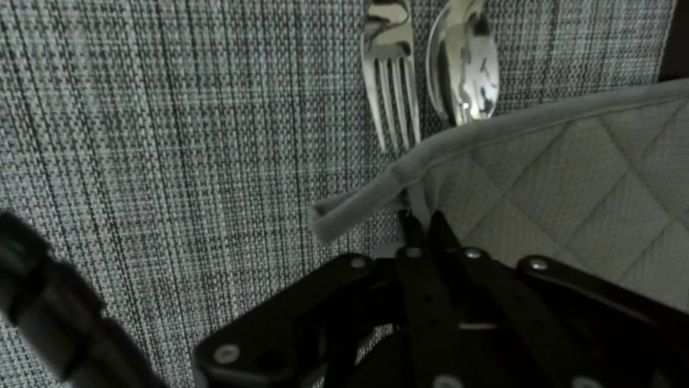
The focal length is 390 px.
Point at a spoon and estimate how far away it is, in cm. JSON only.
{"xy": [464, 64], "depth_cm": 16.3}
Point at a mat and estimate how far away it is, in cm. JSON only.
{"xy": [571, 194], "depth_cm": 20.1}
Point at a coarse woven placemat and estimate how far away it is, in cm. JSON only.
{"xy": [204, 139], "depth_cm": 15.5}
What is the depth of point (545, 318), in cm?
9.0
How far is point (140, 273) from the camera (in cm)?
16.7
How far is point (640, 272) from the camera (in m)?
0.230
